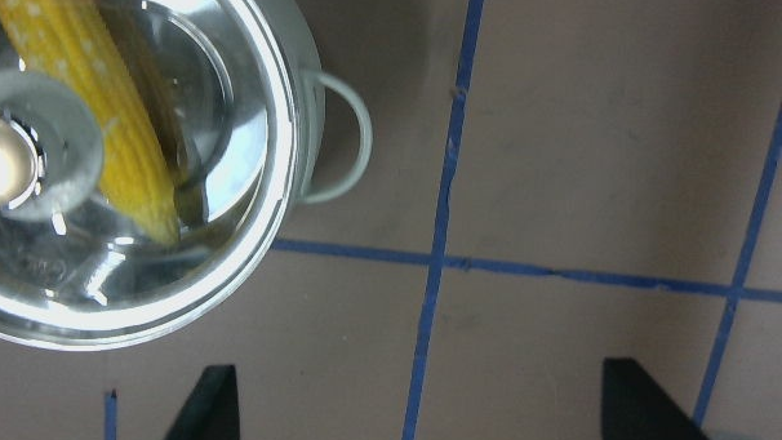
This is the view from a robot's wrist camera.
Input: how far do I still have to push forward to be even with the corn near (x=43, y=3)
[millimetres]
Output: about 171 millimetres
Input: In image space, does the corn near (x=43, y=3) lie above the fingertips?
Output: yes
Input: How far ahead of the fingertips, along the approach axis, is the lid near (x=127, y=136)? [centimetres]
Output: about 19.0 centimetres
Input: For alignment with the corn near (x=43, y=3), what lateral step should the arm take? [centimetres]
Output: 18.9 centimetres to the left
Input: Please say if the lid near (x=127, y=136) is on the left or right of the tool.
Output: left
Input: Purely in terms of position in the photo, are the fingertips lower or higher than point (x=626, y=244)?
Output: lower
